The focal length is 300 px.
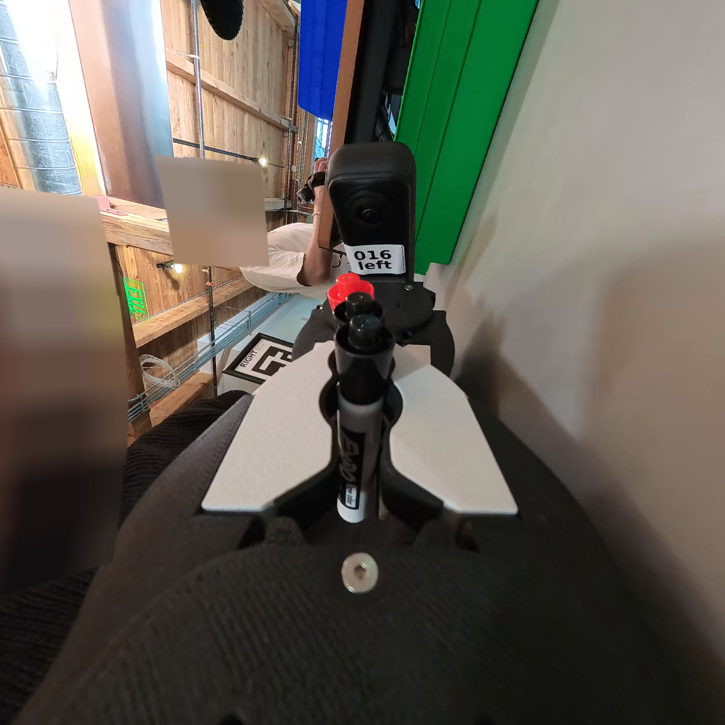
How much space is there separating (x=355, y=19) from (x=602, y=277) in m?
0.767

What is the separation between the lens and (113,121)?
2.004 metres

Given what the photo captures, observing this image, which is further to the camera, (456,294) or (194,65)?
(194,65)

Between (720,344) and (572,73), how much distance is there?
0.190 meters

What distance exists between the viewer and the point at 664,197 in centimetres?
8.4

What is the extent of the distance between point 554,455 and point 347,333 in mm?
81

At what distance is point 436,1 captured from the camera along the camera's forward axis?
27.8 centimetres

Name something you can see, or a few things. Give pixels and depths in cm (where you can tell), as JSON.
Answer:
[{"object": "red cap", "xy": [345, 286]}, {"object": "green panel", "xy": [463, 118], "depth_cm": 32.1}, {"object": "black marker", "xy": [359, 431], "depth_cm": 11.1}, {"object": "distant person", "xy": [282, 255], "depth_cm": 105.1}]

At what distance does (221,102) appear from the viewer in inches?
154.02

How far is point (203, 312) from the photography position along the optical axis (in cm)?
416.8

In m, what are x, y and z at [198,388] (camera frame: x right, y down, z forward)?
(-2.310, 0.369, 4.273)

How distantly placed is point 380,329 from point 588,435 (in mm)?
69

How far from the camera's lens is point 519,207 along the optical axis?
0.198 m

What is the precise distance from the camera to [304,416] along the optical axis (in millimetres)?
88

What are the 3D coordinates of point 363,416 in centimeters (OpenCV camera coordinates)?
(0.0, 1.9, 10.6)

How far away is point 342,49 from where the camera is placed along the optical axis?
58.3cm

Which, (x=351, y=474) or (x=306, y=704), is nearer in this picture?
(x=306, y=704)

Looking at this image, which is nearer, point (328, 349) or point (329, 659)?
point (329, 659)
